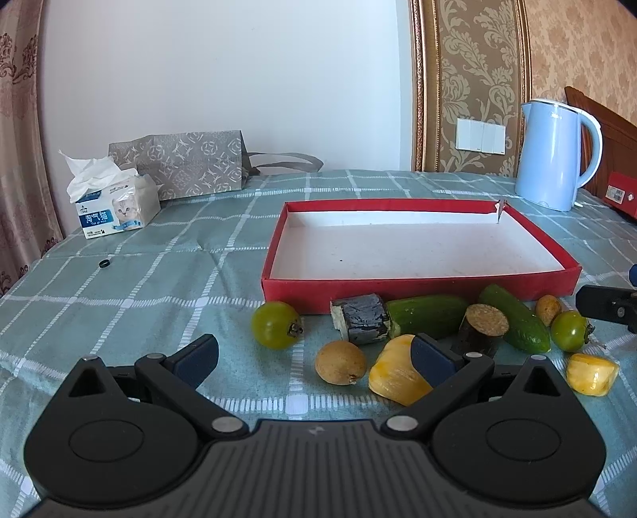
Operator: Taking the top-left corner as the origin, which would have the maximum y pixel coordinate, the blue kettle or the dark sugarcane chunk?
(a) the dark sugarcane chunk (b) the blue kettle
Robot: a
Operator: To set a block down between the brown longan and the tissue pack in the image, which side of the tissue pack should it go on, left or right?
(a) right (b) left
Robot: a
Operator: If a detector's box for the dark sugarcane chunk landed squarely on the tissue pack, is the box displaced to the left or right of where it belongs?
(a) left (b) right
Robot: a
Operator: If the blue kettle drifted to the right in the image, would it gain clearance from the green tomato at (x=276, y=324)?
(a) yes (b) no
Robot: a
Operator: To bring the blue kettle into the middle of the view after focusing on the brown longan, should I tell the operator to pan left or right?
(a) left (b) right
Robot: b
